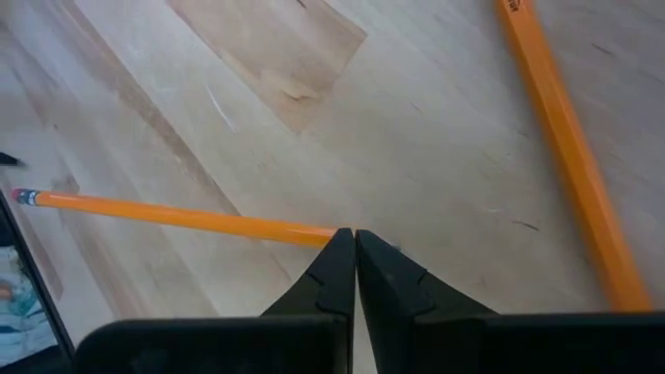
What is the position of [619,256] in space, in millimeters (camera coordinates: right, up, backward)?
(68, -16, -78)

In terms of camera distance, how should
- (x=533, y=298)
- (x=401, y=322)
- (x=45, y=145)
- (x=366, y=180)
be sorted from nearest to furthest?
(x=401, y=322), (x=533, y=298), (x=366, y=180), (x=45, y=145)

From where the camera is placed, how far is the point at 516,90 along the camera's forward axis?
0.089 m

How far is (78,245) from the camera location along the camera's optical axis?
22.3 centimetres

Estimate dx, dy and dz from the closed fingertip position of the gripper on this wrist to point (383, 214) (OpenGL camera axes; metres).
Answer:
(0.007, 0.010, -0.002)

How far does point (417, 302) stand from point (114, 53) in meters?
0.207

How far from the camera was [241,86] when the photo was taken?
13.9 cm

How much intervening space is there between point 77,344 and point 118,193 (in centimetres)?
12.6

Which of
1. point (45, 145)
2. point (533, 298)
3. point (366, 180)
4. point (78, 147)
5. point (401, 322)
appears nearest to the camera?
point (401, 322)

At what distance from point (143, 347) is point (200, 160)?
0.427 ft

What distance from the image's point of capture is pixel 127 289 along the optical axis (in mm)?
194

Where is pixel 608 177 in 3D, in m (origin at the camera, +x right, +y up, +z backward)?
(0.067, 0.003, -0.081)

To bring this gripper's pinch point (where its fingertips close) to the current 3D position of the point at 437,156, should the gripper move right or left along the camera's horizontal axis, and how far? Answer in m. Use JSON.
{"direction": "right", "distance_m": 0.021}

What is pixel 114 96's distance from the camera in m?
0.189

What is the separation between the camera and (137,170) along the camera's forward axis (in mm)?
181

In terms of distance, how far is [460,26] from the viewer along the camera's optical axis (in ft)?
0.312

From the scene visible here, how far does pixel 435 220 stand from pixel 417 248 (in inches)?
0.43

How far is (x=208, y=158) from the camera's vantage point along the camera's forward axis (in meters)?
0.151

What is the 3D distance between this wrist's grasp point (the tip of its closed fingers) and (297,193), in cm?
3.4

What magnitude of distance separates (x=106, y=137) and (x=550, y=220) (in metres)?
0.221

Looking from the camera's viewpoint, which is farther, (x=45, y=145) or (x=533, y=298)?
(x=45, y=145)

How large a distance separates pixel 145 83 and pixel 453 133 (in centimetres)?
15.5

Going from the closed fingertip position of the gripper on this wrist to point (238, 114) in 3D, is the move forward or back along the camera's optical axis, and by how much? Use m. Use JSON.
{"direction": "forward", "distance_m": 0.031}

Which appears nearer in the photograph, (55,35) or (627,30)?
(627,30)

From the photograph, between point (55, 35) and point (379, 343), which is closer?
point (379, 343)

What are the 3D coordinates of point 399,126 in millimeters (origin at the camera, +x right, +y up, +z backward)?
(22, 19, -106)

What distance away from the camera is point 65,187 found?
227mm
